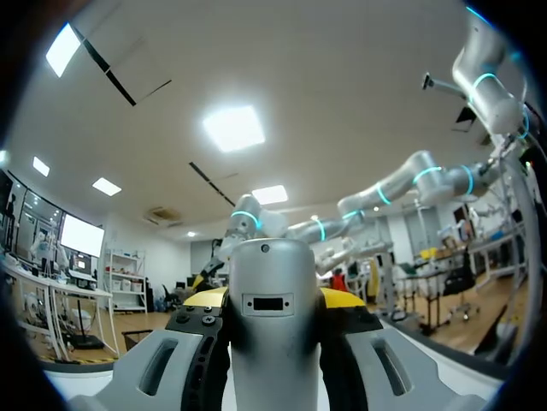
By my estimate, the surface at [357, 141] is 2.30 m from the camera.
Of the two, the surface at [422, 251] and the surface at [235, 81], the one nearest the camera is the surface at [235, 81].
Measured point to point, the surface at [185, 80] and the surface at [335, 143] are 2.05 m apart.
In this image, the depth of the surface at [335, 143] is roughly 2.35 m.
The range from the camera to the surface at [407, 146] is 2.32 m.
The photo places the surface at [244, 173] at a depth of 2.84 m.
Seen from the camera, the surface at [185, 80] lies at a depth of 1.22 m.
